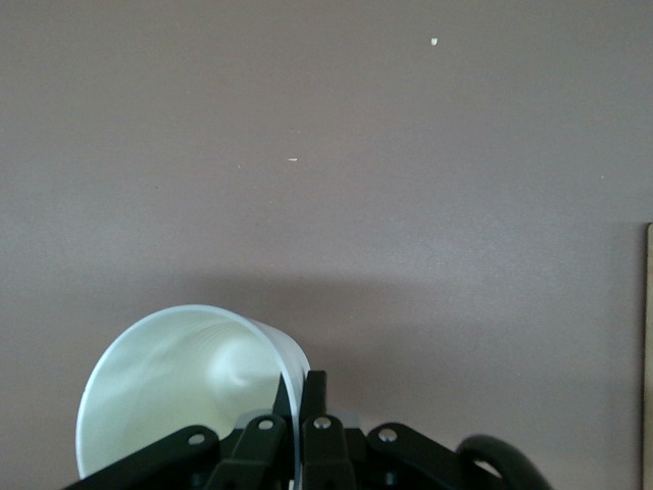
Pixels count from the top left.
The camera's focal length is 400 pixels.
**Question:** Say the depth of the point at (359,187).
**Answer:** 267mm

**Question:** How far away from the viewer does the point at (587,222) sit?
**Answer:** 245mm

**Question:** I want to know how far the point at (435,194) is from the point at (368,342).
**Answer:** 106mm

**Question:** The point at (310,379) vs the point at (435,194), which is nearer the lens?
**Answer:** the point at (310,379)

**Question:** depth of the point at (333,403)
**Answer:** 259mm

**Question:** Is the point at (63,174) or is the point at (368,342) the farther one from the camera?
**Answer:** the point at (63,174)

